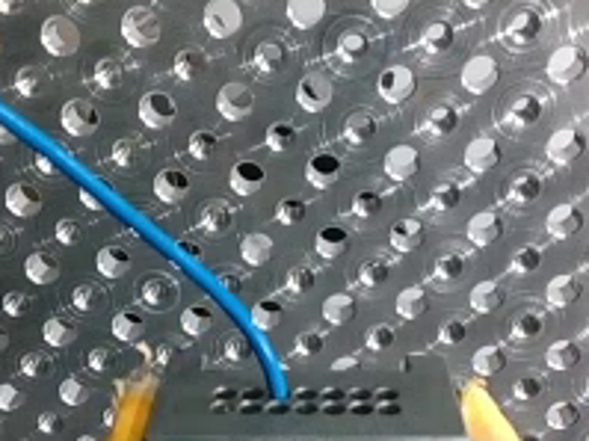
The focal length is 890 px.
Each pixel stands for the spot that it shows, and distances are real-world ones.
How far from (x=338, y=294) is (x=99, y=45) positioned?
89 mm

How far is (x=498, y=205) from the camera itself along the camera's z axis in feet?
0.758

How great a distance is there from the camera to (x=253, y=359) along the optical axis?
25.1 cm

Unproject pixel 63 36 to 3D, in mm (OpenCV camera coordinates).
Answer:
(-56, -44, 221)

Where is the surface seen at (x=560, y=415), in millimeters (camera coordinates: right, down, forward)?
(77, 56, 255)

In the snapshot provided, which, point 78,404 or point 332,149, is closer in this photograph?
point 332,149

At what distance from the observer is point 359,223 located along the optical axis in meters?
0.235

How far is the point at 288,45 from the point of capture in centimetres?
21.9

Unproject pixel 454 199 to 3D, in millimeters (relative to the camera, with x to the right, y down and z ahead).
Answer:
(41, -5, 231)

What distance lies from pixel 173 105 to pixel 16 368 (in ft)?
0.306

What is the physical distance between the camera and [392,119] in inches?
8.84

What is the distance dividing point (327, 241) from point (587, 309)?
0.240 ft

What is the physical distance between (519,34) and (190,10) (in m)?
0.078

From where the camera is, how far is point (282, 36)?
0.717ft

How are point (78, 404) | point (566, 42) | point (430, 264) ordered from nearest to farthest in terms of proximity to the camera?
point (566, 42)
point (430, 264)
point (78, 404)

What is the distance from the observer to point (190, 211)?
236 millimetres

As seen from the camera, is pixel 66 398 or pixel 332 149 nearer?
pixel 332 149

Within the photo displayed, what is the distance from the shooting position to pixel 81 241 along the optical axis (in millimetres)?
241

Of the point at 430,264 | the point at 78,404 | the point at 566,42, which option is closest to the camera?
the point at 566,42

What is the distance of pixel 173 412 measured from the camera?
11.9 cm

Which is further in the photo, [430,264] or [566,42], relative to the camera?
[430,264]

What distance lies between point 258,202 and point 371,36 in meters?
0.051

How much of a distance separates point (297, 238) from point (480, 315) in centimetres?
5.5
